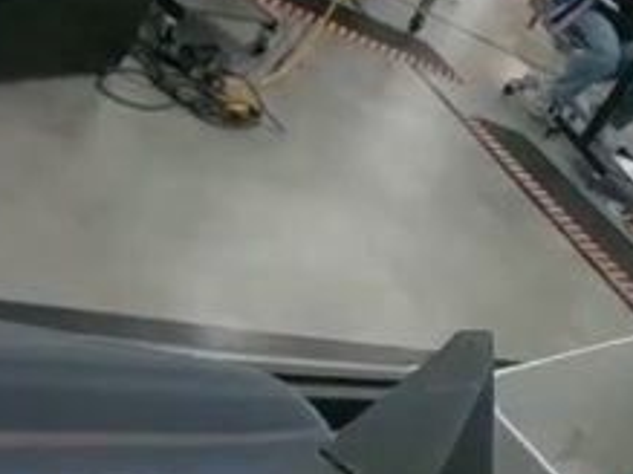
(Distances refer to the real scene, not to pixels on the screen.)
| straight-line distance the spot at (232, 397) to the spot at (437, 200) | 2.9 metres |
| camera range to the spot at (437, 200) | 3.1 metres |
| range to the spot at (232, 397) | 0.3 metres |
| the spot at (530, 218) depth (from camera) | 3.5 metres |
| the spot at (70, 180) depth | 2.2 metres |
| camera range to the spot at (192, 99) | 2.8 metres |
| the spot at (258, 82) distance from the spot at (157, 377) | 3.0 metres |
